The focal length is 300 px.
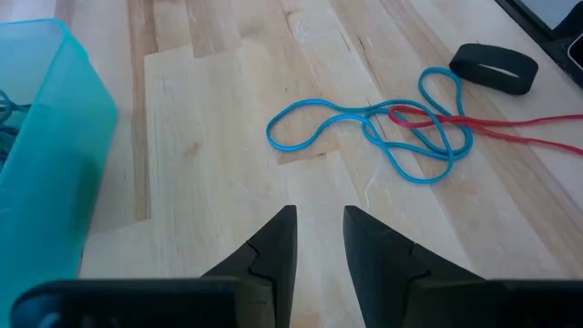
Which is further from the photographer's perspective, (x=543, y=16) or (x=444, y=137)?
(x=543, y=16)

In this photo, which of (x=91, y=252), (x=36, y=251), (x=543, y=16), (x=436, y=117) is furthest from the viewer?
(x=543, y=16)

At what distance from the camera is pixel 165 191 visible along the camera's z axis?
0.646 feet

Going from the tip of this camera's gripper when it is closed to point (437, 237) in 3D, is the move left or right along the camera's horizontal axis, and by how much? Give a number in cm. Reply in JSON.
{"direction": "right", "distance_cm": 7.4}

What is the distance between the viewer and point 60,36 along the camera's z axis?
7.31 inches

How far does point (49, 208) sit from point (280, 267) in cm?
15.8

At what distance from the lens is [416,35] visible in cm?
25.0

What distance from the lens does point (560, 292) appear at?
0.035m

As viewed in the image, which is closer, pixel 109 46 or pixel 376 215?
pixel 376 215

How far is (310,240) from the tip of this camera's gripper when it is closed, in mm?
71

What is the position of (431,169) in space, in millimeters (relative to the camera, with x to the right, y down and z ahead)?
(90, 1, 193)

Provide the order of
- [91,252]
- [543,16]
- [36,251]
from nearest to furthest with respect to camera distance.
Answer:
[36,251] < [91,252] < [543,16]

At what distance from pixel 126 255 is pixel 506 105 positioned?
0.277 metres

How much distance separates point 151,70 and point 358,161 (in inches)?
7.44

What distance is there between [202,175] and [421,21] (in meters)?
0.227

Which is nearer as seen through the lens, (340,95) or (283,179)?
(283,179)

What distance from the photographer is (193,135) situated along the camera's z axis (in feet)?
0.709

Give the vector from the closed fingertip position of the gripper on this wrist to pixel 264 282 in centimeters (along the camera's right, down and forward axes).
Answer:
(-1.6, 0.3, -5.4)

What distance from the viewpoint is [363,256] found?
0.083m

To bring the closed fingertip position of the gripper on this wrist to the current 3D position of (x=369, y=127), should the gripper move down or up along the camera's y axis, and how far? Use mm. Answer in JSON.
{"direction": "up", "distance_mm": 47}

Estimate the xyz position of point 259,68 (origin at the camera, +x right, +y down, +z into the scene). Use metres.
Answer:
(-0.029, -0.081, 0.243)

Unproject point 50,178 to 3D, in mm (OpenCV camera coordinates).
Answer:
(-132, 6, 158)

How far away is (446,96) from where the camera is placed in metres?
0.219

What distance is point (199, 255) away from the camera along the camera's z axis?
17.6 cm

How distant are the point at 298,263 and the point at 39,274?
0.438ft

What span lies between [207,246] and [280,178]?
6.2 centimetres

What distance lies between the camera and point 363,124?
8.28 inches
